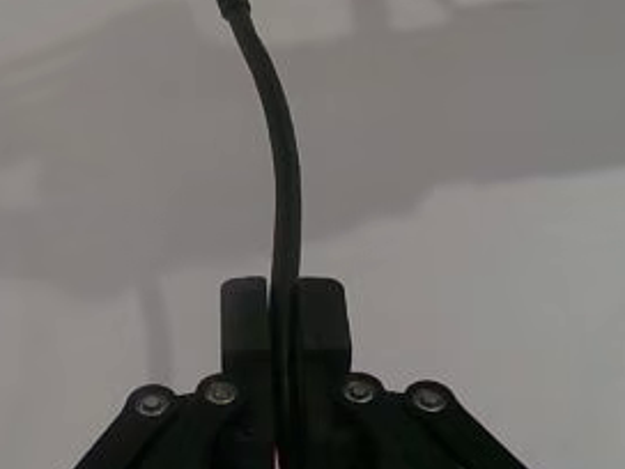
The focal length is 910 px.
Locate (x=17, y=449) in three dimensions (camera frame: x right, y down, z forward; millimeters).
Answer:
(-82, 59, 244)

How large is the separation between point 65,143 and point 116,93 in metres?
0.03

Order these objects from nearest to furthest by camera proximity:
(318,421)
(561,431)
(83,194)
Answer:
(318,421) < (561,431) < (83,194)

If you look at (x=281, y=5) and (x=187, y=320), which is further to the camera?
(x=281, y=5)

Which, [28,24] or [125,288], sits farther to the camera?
[28,24]

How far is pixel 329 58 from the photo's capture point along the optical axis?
0.30 meters

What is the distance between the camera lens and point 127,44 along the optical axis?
0.31 meters

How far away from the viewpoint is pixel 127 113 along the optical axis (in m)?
0.30

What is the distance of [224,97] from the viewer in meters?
0.29

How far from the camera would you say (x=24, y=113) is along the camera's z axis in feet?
0.99

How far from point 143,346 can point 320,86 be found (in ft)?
0.33

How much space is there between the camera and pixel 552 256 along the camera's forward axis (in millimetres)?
253

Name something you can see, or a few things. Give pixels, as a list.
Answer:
- cable [288,164]

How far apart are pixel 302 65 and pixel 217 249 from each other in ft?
0.23

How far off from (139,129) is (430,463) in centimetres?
18.2

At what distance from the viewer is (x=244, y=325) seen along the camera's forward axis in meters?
0.17

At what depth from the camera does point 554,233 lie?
0.840 feet

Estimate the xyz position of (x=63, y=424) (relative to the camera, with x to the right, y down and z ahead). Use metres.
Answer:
(-0.069, 0.053, 0.246)
